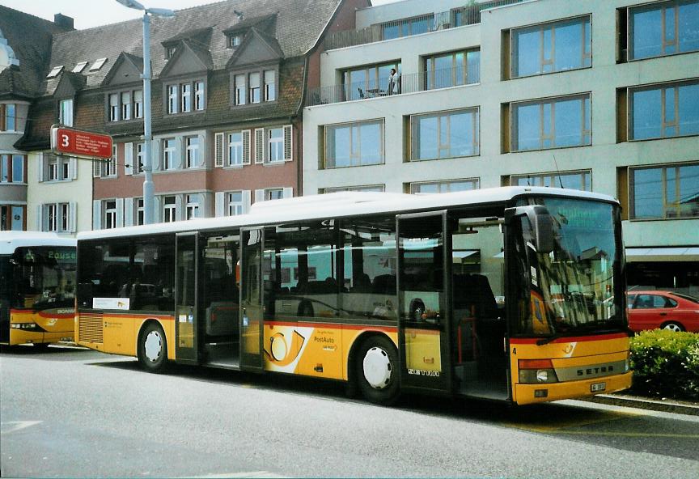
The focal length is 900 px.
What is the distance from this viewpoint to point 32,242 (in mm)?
21672

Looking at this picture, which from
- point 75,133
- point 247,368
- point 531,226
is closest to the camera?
point 531,226

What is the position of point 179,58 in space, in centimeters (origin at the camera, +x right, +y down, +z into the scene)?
(-923, -980, 4884)

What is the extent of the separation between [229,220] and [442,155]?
2661cm

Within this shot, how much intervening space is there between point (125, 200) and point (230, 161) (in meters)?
7.48

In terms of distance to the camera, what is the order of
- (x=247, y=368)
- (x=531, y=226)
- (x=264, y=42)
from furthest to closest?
(x=264, y=42)
(x=247, y=368)
(x=531, y=226)

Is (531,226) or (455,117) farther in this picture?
(455,117)

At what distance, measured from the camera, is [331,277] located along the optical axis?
12781 millimetres

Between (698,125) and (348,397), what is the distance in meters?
26.6

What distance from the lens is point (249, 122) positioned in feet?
150

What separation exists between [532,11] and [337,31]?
11620 millimetres

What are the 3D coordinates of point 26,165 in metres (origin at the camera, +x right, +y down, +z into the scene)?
(-19.55, -4.48, 54.50)

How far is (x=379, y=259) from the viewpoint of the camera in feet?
39.7

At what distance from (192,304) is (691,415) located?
839 centimetres

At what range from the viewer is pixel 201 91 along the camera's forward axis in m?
48.3

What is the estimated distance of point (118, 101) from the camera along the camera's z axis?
2028 inches

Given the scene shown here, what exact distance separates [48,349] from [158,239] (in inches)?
318

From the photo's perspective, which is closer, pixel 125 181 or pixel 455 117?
pixel 455 117

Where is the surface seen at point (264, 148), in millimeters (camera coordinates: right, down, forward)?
(-4353, -4641, 45938)

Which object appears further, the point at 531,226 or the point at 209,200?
the point at 209,200

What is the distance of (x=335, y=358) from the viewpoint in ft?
41.7

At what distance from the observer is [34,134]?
5409cm

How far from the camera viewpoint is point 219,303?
50.2 ft
